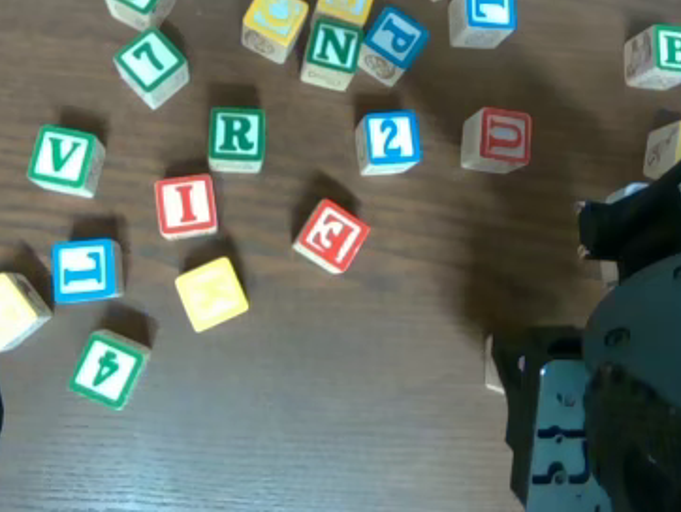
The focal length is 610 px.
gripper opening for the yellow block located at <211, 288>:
1.2 inches
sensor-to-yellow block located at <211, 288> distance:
12.5 inches
